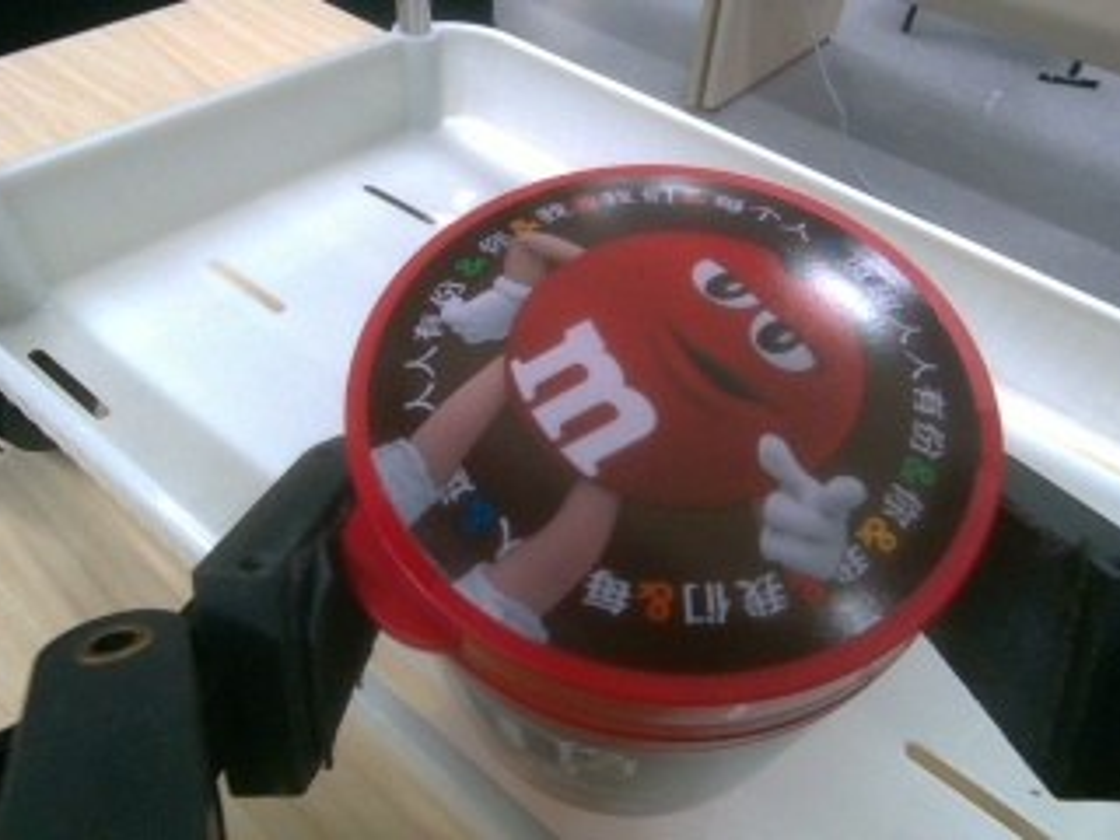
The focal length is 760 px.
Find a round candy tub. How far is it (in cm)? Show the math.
Position in the image: (673, 404)
Edge pixels: (445, 228), (868, 680)
Size in the image = sqrt((868 - 445)**2 + (680 - 228)**2) = 619 px
Actual size ~ 6.4 cm
Depth = focal length * actual size / size in the image = 760 * 6.4 / 619 = 7.9 cm
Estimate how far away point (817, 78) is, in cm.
170.8
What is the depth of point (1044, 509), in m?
0.076
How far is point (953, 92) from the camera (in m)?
1.700
